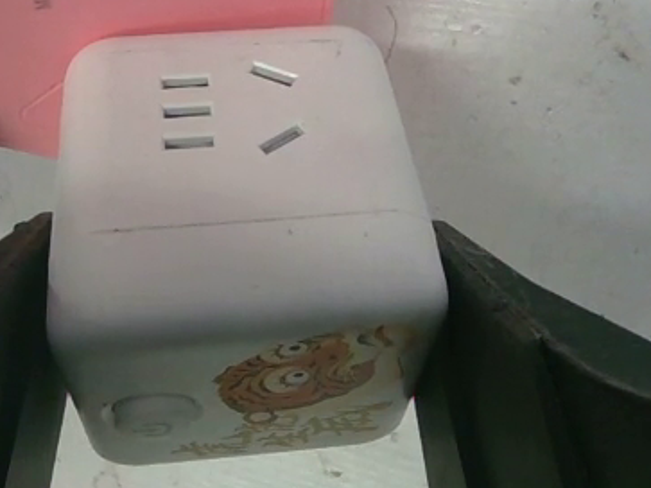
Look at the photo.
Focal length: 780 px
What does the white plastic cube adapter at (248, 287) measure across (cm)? About 5.4 cm, judging by the image.
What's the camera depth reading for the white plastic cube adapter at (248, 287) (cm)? About 10.4 cm.
